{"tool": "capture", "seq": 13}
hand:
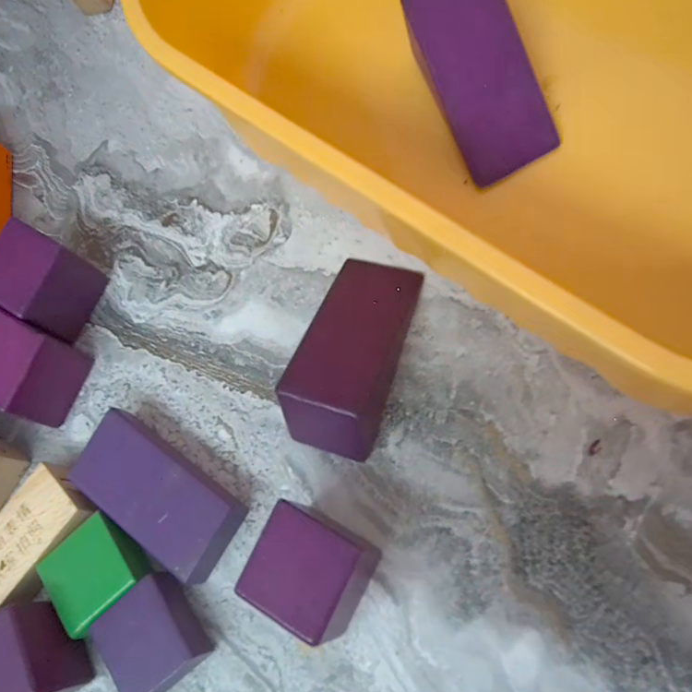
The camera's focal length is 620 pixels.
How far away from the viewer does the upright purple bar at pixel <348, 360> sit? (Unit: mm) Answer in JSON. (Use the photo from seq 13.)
{"value_mm": 199}
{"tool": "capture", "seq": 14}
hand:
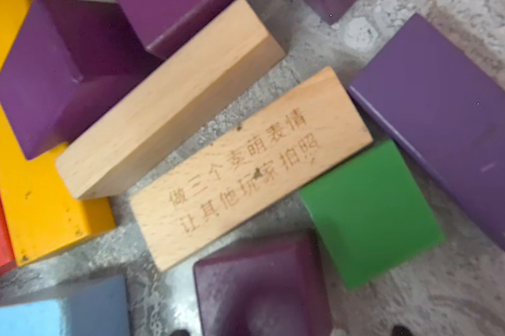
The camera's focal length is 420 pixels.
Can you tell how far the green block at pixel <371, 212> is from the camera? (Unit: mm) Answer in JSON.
{"value_mm": 118}
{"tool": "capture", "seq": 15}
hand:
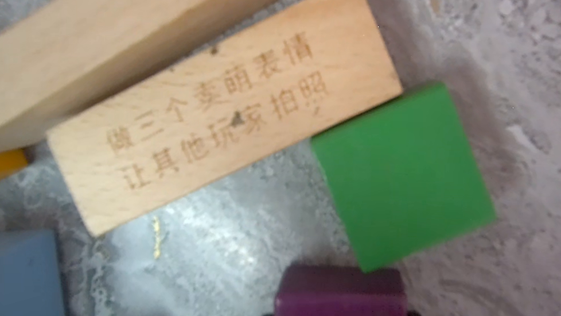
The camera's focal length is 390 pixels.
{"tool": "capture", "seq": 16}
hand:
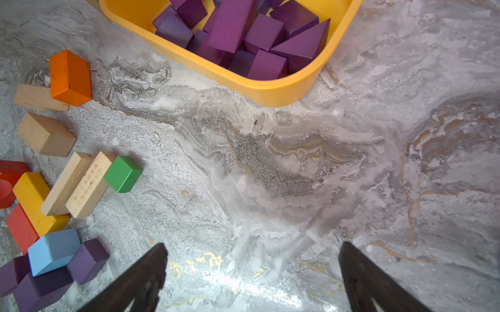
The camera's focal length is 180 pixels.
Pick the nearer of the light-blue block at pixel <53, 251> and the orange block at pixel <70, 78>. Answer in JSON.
{"value": "light-blue block"}
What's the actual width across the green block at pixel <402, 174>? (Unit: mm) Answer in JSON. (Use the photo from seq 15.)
{"value_mm": 30}
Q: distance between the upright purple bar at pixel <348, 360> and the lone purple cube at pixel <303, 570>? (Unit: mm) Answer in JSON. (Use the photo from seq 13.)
{"value_mm": 63}
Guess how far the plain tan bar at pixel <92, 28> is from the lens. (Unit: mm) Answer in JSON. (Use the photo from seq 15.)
{"value_mm": 72}
